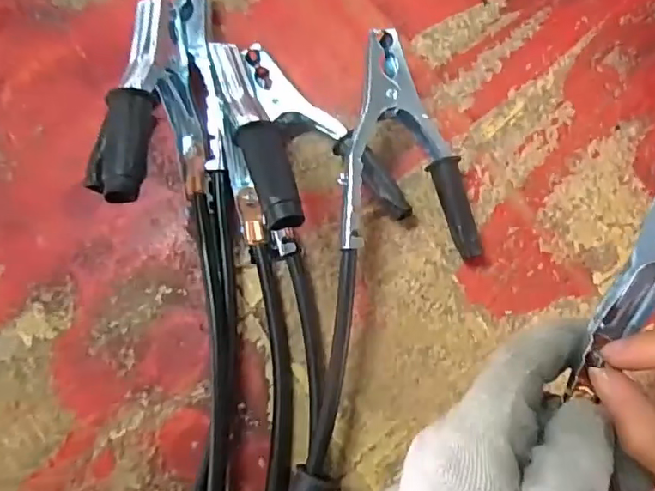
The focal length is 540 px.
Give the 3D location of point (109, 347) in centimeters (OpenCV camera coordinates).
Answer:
(-12.3, 5.7, 35.0)

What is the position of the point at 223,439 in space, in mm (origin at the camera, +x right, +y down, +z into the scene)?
(-52, 102, 316)

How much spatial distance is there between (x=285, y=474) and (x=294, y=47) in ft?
0.866

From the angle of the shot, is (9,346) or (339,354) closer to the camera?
(339,354)

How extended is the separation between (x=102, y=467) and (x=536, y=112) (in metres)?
0.328

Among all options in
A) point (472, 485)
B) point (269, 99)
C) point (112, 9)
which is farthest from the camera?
point (112, 9)

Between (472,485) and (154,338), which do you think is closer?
(472,485)

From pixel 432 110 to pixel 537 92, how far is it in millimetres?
72

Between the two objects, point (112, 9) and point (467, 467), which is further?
point (112, 9)

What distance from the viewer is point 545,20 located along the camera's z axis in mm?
342

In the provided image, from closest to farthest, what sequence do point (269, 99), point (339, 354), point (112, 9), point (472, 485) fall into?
1. point (472, 485)
2. point (339, 354)
3. point (269, 99)
4. point (112, 9)

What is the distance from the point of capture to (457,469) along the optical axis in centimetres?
18.9

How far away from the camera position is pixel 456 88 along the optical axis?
34.4cm

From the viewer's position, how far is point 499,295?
312 mm

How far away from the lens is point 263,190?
0.893ft

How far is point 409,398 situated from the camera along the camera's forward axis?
31.2cm

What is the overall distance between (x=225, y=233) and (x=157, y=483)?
13.9cm

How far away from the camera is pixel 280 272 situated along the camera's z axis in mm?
339

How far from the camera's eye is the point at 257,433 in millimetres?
326

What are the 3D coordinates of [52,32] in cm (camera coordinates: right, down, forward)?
(-19.1, -15.3, 40.8)

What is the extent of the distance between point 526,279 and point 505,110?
0.111 m

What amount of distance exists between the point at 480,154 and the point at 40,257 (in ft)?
0.919

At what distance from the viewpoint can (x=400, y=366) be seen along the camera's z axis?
1.035 ft
